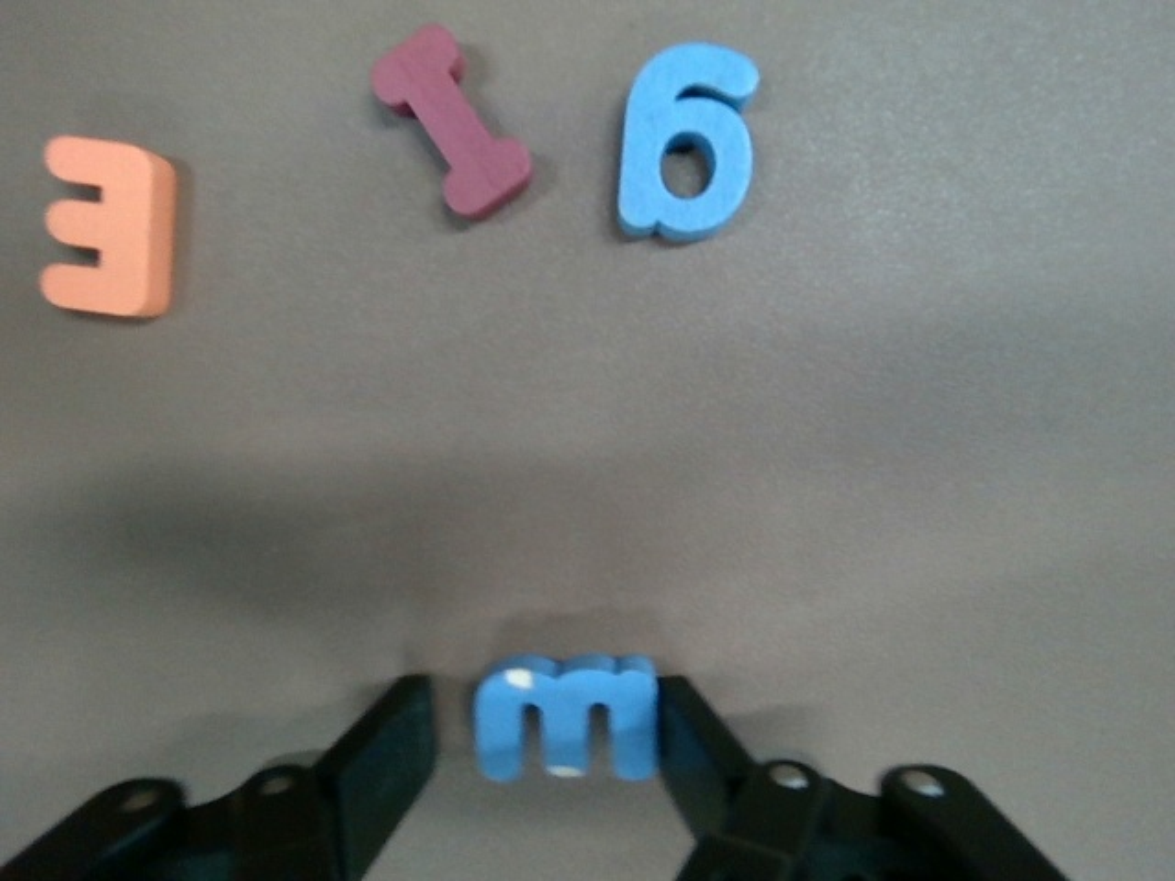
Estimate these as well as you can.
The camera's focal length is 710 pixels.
Input: For a 0.04m opening, is the blue letter at (687, 96) narrow enough? True or false?
Output: true
Input: How long is the blue letter at (687, 96), measured along its longest visible side?
Output: 0.034m
Input: depth of the blue letter at (687, 96)
Output: 0.131m
